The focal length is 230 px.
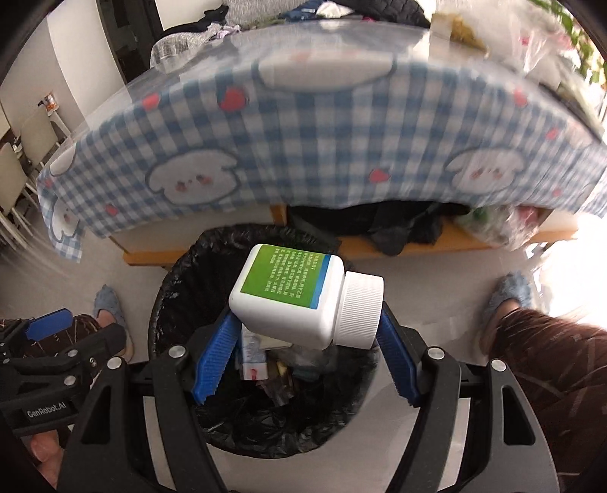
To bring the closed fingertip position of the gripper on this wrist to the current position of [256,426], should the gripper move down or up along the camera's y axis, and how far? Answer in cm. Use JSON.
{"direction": "down", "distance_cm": 16.0}

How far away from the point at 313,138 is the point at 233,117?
0.233 ft

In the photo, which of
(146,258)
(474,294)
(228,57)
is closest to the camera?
(228,57)

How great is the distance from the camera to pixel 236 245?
29.9 cm

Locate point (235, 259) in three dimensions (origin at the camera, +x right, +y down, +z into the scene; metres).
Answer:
(-0.105, 0.018, 0.318)

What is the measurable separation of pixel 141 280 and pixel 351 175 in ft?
2.23

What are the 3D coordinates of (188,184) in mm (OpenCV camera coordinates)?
(-132, -68, 225)

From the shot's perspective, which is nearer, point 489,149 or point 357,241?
point 489,149

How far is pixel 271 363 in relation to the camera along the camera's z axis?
36.7 cm

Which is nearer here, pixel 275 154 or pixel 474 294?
pixel 275 154

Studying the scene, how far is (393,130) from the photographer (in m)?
0.18

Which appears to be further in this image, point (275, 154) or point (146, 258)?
point (146, 258)

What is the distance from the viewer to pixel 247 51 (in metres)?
0.18

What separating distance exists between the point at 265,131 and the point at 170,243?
316 millimetres

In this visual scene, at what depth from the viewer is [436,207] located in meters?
0.35

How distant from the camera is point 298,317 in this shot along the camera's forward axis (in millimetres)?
91

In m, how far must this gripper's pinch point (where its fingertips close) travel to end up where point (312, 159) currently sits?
0.14

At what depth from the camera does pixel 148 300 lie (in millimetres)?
540

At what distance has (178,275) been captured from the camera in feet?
0.91

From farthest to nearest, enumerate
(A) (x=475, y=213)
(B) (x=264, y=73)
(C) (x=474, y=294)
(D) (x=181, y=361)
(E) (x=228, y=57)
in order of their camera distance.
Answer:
(C) (x=474, y=294) > (A) (x=475, y=213) > (E) (x=228, y=57) > (B) (x=264, y=73) > (D) (x=181, y=361)

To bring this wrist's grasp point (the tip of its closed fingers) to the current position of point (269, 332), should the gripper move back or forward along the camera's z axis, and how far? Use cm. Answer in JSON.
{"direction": "back", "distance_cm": 2.5}

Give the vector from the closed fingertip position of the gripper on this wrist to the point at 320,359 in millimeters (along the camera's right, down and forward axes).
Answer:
(16, 142, 211)

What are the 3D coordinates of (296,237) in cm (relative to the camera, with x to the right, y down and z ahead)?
(-1.6, -1.2, 28.5)

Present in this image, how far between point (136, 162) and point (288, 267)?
219mm

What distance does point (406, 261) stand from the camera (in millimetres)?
527

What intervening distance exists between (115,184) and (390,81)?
312 mm

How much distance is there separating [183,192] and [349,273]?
220 millimetres
